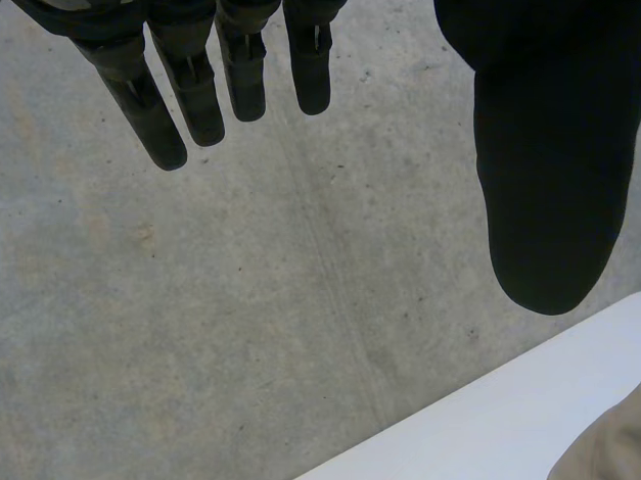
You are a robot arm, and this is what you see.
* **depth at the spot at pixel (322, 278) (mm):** 639
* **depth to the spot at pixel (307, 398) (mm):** 606
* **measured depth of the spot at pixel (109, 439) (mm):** 519
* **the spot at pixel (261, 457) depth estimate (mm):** 575
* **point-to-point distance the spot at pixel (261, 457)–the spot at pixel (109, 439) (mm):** 206
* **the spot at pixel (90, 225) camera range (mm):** 546
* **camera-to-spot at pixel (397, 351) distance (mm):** 663
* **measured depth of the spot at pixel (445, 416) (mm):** 611
